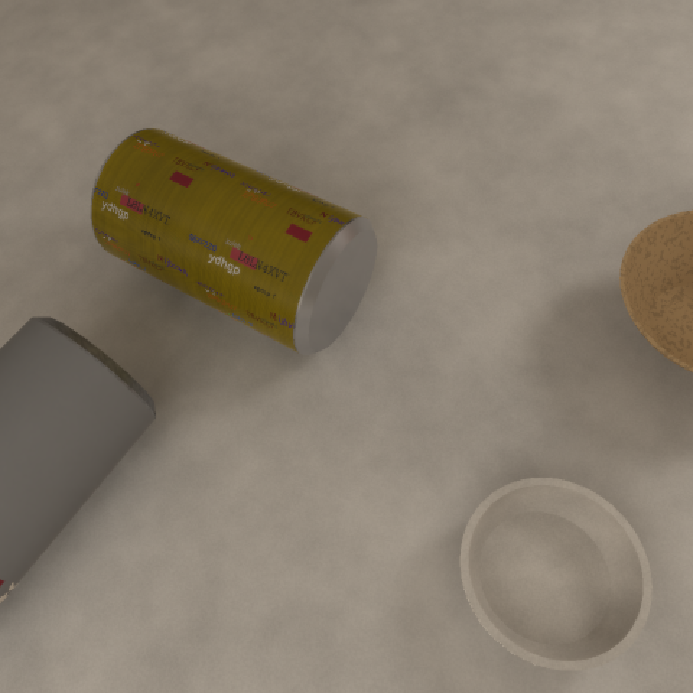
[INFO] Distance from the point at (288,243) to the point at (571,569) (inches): 7 inches
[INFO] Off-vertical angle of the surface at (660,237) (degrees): 33°
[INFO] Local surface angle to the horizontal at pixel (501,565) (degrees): 0°
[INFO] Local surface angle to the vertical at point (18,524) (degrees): 25°
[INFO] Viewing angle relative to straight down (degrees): 28°
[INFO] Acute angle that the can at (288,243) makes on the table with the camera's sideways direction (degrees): 31°
